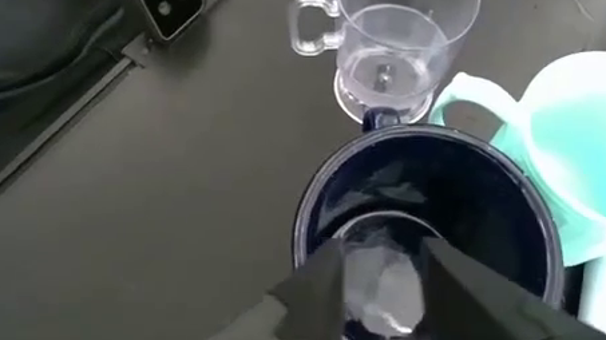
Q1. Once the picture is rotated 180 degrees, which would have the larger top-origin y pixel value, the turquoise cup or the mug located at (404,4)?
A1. the mug

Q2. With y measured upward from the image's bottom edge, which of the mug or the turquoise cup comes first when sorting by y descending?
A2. the mug

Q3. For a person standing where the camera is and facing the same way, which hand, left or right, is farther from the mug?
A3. left

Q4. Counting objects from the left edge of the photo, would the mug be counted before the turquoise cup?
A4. yes

